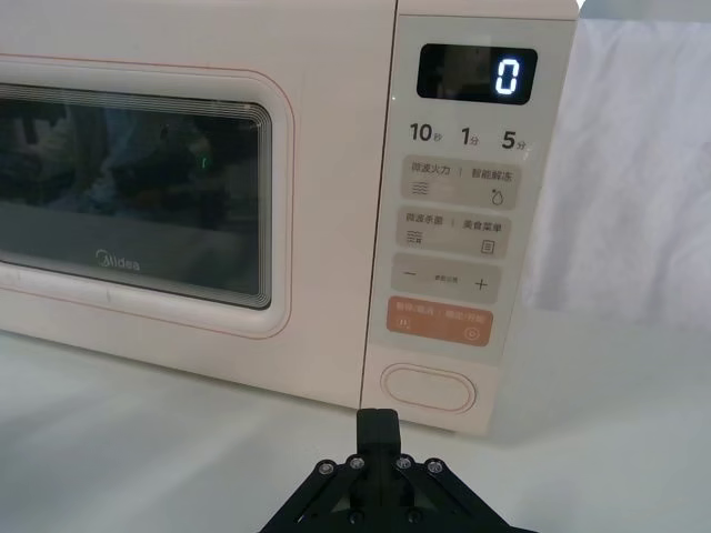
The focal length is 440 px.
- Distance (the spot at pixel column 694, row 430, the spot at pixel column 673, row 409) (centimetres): 2.2
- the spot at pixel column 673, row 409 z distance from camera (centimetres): 33.0
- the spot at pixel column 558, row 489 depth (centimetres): 25.3
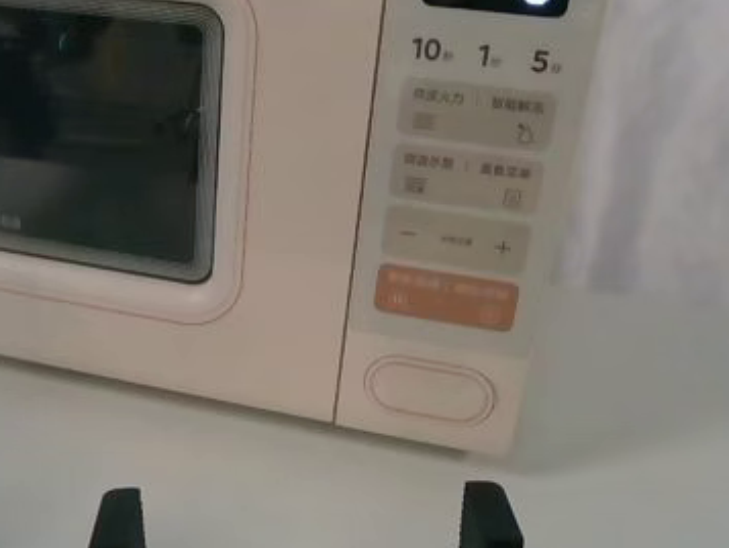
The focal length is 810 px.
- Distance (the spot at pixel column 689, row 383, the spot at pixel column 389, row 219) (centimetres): 24.8
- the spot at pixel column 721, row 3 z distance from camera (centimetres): 57.8
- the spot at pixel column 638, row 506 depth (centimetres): 38.1
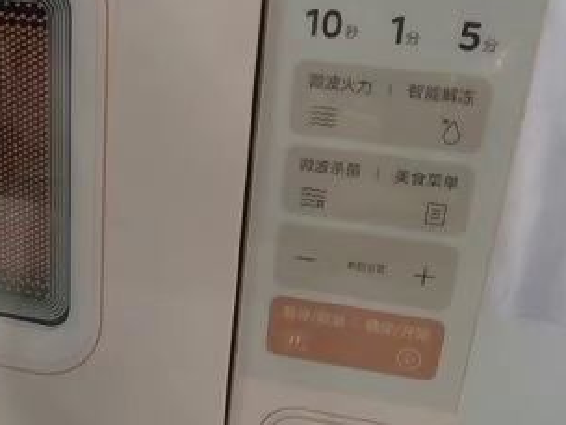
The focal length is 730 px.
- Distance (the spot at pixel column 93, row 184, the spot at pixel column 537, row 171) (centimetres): 37.7
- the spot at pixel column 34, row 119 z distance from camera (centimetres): 25.0
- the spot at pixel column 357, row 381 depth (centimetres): 25.3
